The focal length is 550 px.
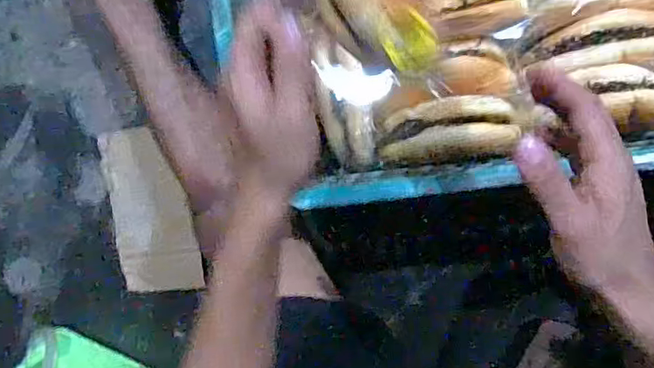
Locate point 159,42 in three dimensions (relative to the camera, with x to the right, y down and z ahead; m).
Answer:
(-0.220, -0.186, 0.723)

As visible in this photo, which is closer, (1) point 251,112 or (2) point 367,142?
(1) point 251,112

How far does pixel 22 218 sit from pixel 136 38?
39.2 cm

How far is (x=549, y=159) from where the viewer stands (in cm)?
28.3

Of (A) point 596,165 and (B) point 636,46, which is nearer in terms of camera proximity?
(A) point 596,165

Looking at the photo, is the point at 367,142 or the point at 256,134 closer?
the point at 256,134

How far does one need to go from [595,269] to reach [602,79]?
0.893 ft

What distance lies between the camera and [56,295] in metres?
0.865

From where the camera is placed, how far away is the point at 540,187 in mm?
288

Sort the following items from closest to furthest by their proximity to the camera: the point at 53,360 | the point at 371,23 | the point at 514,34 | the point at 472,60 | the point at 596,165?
the point at 596,165, the point at 371,23, the point at 514,34, the point at 472,60, the point at 53,360

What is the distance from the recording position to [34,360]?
80.2 centimetres

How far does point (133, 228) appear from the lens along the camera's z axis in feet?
2.764

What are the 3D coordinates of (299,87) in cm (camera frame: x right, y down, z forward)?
(-1.6, -5.4, 31.0)

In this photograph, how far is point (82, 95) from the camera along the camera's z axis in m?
0.833

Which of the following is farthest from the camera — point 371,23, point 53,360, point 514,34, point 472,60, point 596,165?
point 53,360

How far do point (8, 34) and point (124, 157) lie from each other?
27.4cm

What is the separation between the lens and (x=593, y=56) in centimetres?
51.8

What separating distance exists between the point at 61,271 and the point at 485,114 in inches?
27.91

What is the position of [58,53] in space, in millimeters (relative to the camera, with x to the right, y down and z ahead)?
(-414, -201, 849)

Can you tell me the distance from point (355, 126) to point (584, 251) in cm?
29.4

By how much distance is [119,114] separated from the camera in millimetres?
827

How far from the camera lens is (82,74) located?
832 mm

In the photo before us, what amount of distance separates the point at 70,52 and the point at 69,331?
1.410 ft
